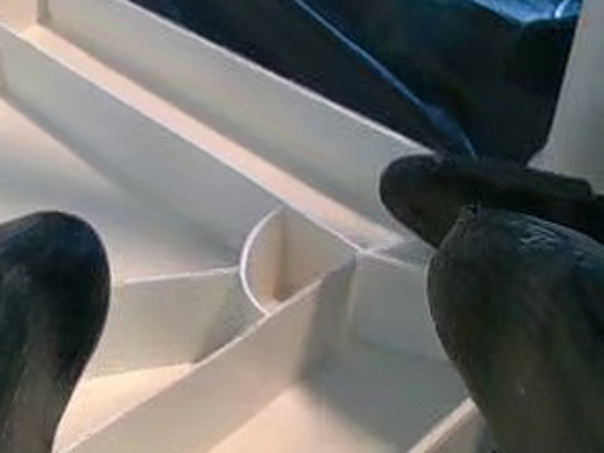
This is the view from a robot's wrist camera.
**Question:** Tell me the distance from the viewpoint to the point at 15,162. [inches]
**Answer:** roughly 11.8 inches

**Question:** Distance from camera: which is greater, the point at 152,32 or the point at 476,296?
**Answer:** the point at 152,32

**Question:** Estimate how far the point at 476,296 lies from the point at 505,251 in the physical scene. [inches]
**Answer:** roughly 0.3 inches

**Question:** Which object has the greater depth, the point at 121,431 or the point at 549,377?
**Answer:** the point at 121,431

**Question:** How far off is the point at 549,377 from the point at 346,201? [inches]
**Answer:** roughly 8.1 inches

